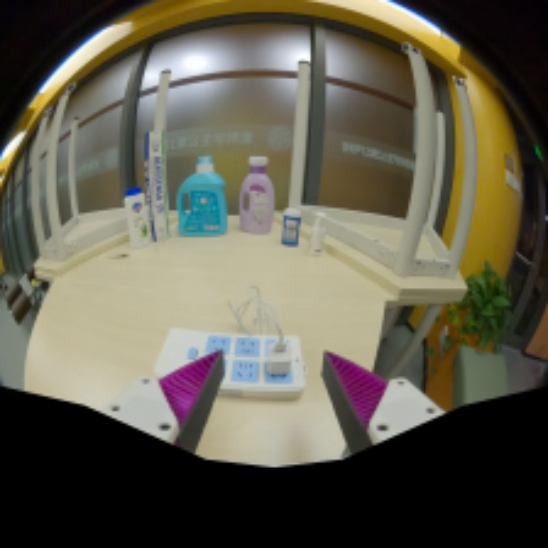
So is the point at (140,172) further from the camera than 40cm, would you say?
yes
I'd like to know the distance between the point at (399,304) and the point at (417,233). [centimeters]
18.3
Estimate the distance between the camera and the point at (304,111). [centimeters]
65.8
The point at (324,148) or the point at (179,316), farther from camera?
point at (324,148)
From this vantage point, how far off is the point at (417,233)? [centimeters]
43.8
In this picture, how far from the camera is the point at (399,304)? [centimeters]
46.7
